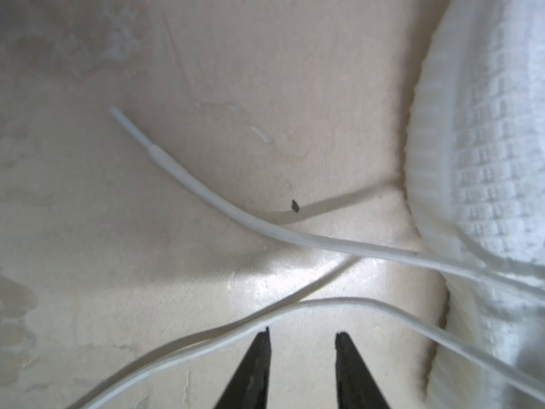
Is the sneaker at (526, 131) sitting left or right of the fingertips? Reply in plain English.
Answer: Pretty sure it's right.
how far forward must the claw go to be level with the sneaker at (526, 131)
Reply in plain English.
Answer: The sneaker at (526, 131) is 0.5in ahead.
